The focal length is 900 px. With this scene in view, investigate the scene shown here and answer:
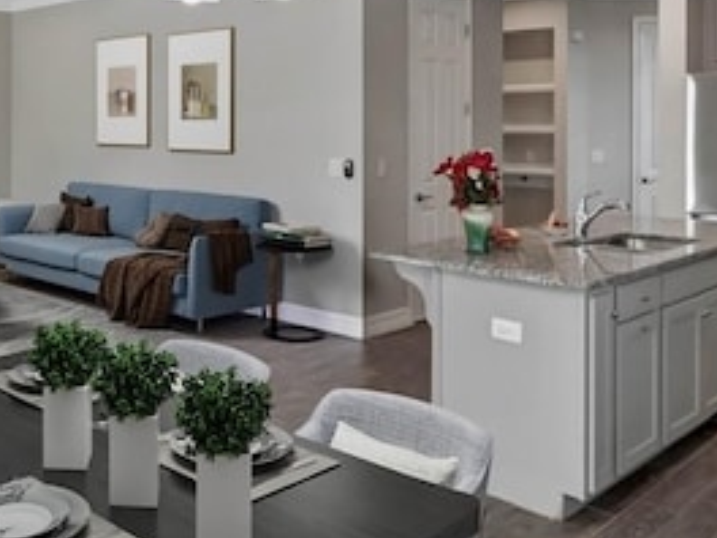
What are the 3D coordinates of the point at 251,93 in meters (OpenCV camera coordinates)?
(-0.81, -1.32, 6.67)

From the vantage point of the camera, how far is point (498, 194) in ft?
12.9

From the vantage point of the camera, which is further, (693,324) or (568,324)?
(693,324)

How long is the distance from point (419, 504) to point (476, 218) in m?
2.20

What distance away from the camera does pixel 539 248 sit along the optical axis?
4122 millimetres

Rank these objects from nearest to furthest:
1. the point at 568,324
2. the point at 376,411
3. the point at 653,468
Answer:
1. the point at 376,411
2. the point at 568,324
3. the point at 653,468

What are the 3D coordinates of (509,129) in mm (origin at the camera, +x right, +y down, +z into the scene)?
(1488, -1446, 9414)

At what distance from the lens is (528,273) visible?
3.50 meters

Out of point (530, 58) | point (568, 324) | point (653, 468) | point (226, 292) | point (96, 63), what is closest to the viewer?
point (568, 324)

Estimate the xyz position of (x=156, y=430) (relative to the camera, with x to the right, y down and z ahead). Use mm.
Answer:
(-381, 299, 1690)

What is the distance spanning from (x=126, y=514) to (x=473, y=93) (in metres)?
5.80

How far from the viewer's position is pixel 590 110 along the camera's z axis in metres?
8.99

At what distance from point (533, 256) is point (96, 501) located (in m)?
2.52

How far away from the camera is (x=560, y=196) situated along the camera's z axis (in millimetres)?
8866

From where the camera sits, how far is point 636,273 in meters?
3.62

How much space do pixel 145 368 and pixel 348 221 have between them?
180 inches

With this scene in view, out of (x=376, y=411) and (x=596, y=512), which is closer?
(x=376, y=411)

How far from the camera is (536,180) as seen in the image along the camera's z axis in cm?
931

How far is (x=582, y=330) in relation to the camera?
11.2 ft

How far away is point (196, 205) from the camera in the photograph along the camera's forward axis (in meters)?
6.86

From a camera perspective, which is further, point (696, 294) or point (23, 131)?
point (23, 131)

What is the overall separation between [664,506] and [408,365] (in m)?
2.01

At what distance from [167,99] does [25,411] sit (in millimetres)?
5489
